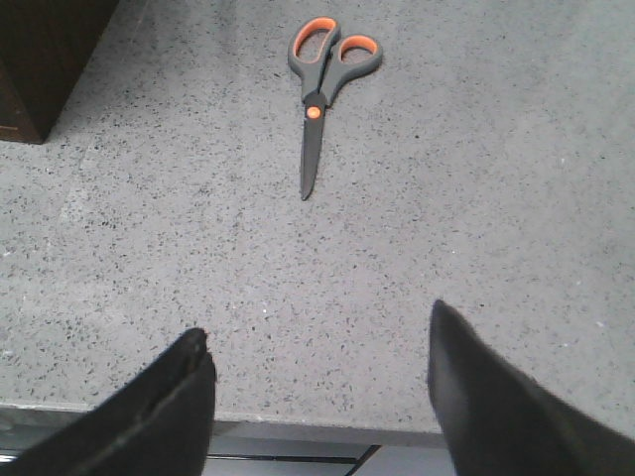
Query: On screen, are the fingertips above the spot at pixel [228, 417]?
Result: yes
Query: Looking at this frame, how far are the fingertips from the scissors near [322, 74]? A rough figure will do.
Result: 0.32 m
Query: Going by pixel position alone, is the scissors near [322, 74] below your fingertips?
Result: no
